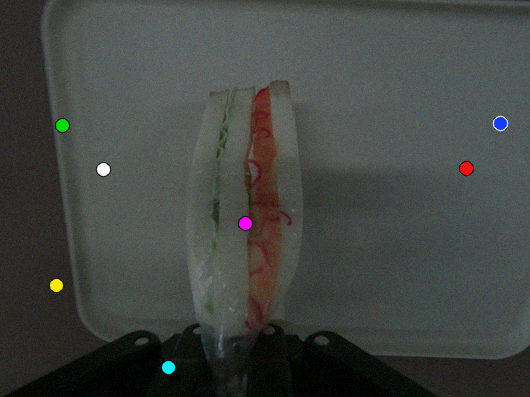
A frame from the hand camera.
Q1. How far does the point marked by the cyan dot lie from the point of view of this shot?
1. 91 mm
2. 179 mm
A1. 1

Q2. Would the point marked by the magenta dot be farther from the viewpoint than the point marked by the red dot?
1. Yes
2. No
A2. 2

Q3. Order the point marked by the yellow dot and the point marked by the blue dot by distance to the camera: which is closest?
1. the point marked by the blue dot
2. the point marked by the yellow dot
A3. 1

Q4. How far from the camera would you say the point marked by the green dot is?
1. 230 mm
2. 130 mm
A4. 1

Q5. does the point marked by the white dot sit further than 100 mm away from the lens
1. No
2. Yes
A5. 2

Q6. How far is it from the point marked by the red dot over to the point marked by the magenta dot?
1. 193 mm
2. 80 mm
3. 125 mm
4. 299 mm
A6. 1

